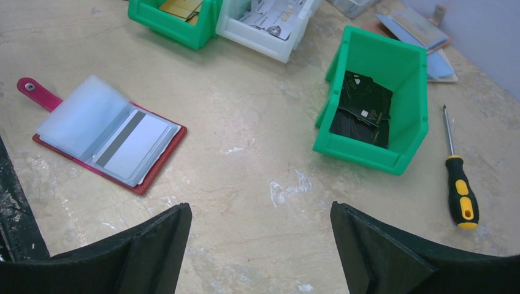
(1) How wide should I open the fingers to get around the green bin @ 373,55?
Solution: 12.4 cm
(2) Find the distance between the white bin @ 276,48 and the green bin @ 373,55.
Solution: 14.3 cm
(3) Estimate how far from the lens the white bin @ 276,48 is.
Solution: 39.4 cm
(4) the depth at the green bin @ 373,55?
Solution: 39.2 cm
